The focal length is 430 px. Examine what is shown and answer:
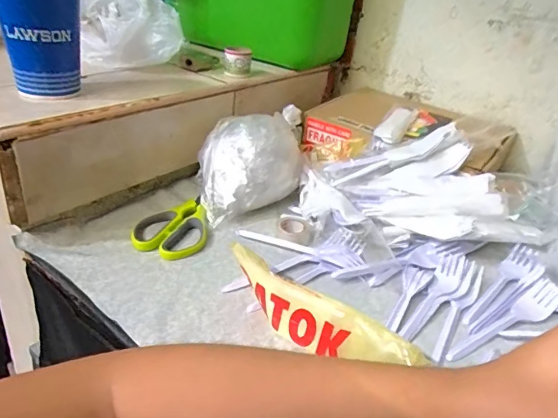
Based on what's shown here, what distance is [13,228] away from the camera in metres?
0.41

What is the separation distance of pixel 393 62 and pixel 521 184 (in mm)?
336

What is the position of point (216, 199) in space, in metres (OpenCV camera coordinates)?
(-0.071, -0.011, 0.495)

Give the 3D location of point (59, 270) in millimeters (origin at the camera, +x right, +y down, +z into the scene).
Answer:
(-208, 59, 409)

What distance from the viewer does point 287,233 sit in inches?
18.92

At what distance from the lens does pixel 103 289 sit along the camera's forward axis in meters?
0.40

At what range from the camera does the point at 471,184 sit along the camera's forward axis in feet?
1.62

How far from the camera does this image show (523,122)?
2.170 feet

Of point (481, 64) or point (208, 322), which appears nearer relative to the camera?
point (208, 322)

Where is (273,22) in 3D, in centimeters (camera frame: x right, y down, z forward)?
(-1.0, -34.1, 78.7)

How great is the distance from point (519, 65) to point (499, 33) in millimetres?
55

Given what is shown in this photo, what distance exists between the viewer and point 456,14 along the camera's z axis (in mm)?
663

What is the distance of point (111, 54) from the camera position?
1.793 ft

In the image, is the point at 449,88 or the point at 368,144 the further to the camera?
the point at 449,88

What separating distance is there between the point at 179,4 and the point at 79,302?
48.1 centimetres

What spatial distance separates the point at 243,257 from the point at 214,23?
517mm

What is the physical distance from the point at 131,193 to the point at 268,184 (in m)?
0.17

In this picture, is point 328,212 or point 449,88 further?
point 449,88

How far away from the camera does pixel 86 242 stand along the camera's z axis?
0.45 m

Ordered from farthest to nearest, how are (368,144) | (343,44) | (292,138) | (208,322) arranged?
(343,44)
(368,144)
(292,138)
(208,322)

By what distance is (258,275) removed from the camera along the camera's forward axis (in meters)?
0.37

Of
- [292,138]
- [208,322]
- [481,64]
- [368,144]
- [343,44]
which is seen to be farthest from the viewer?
[343,44]

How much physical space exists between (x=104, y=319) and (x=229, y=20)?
59.0 cm
